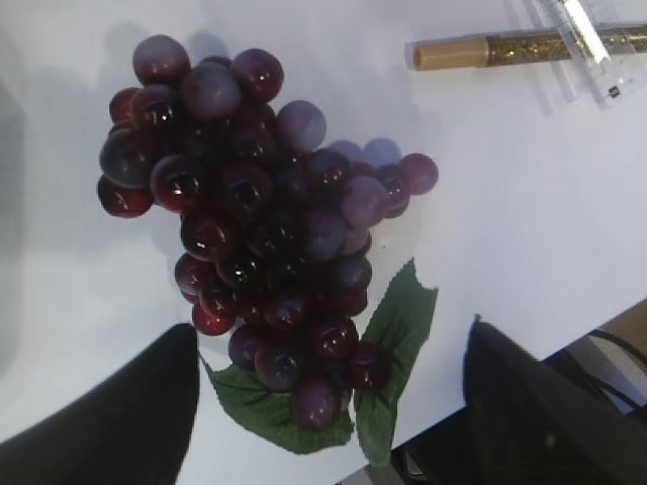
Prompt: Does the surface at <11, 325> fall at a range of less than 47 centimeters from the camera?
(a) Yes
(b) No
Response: (a)

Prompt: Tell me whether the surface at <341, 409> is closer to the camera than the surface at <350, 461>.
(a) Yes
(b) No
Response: (a)

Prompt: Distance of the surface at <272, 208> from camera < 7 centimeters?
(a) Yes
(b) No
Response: (b)

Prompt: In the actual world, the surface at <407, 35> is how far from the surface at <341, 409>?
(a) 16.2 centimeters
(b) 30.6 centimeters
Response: (a)

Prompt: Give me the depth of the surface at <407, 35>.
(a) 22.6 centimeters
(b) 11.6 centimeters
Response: (a)

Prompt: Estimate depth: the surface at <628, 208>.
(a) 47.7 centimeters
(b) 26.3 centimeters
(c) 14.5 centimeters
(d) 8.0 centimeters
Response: (b)

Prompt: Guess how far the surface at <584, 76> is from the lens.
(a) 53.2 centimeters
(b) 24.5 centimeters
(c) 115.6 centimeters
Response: (b)

